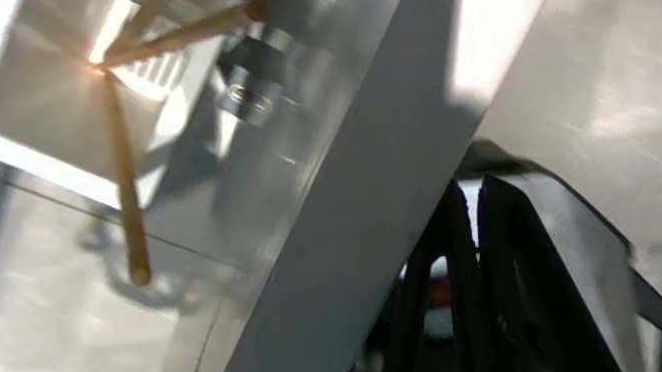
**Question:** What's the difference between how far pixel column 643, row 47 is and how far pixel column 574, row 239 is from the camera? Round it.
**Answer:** 0.19 meters.

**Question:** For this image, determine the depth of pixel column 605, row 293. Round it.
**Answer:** 0.68 meters.

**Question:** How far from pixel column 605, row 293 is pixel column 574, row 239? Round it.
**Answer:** 0.07 meters.

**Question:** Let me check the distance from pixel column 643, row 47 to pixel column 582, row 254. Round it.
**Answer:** 0.36 meters.

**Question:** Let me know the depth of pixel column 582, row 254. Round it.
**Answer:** 0.68 meters.

